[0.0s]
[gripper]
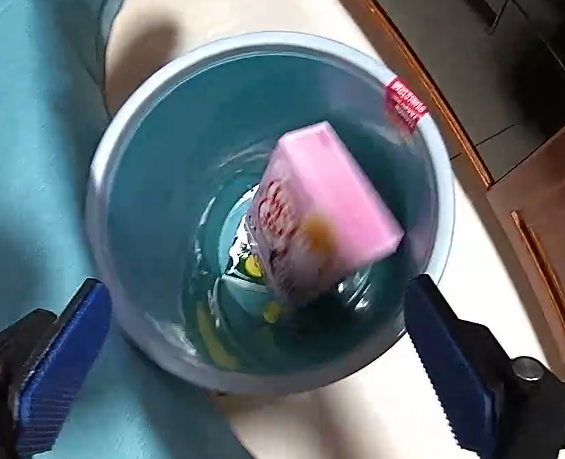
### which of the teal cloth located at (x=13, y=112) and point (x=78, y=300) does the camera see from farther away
teal cloth located at (x=13, y=112)

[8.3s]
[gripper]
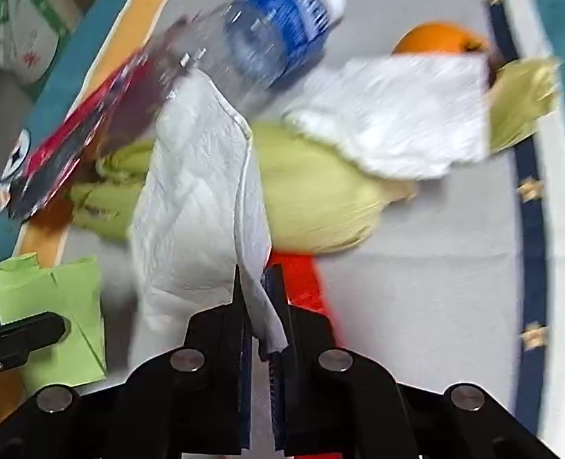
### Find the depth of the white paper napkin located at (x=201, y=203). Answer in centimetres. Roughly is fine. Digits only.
14

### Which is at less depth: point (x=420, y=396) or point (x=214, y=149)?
point (x=420, y=396)

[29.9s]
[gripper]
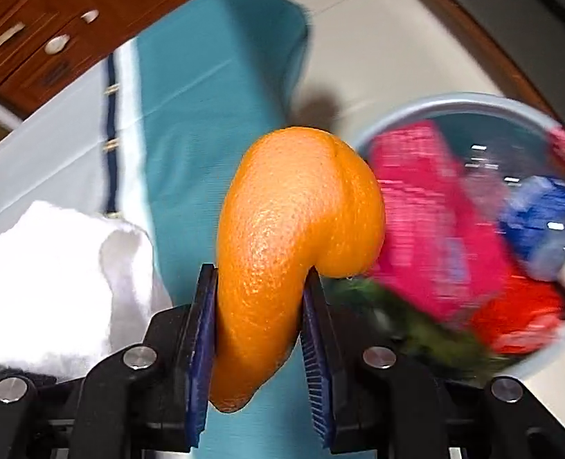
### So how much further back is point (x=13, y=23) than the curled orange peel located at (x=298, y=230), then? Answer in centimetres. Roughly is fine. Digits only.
86

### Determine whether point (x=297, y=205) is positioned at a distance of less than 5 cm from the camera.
No.

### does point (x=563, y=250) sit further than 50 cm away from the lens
No.

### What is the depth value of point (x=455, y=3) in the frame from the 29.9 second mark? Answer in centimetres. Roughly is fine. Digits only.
73

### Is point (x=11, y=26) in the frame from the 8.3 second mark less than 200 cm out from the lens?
Yes.

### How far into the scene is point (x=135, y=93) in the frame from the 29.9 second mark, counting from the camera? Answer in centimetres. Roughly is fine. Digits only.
41

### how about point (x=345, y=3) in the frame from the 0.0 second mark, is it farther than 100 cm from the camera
No.

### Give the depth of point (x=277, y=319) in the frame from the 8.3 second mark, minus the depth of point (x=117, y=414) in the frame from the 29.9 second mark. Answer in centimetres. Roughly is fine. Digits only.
3

